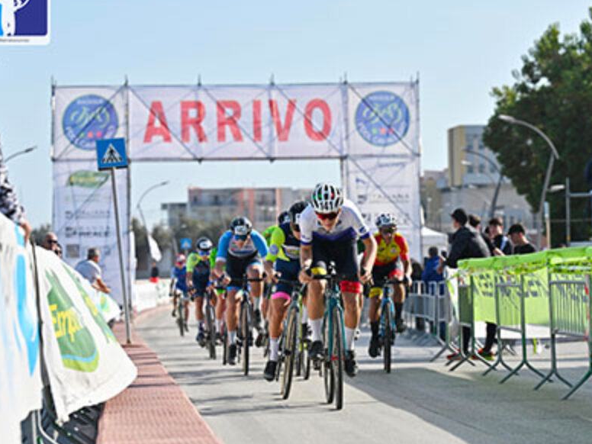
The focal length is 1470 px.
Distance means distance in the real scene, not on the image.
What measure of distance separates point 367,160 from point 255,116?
3.68 meters

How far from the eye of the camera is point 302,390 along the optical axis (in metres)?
12.4

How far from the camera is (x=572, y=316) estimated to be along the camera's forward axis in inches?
479

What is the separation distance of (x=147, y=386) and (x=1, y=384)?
6.28 meters

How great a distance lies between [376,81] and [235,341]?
16.3 meters

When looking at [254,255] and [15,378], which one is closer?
[15,378]

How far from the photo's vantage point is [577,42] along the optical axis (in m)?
46.2

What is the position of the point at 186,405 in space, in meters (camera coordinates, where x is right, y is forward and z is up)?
(-0.67, 9.07, -1.13)

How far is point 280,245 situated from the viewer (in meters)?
12.4

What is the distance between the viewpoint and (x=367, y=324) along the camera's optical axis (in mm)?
30663

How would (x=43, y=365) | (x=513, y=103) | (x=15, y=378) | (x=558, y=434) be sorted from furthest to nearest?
(x=513, y=103) → (x=558, y=434) → (x=43, y=365) → (x=15, y=378)

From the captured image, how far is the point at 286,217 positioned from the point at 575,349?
688 centimetres

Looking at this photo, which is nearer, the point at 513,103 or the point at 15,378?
the point at 15,378

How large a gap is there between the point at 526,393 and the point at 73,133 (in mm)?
5544

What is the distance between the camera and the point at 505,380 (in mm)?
13199

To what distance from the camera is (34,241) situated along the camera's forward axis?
650 cm

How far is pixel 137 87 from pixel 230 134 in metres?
20.3

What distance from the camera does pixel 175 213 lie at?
14.3 metres

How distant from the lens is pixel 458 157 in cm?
5634

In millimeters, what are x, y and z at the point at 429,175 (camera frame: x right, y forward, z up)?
(5667, 62056, 1955)

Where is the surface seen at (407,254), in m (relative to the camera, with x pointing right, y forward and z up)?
(1.16, 15.27, -0.34)

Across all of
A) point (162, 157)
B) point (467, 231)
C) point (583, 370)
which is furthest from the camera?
point (162, 157)

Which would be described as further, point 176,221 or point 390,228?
point 176,221
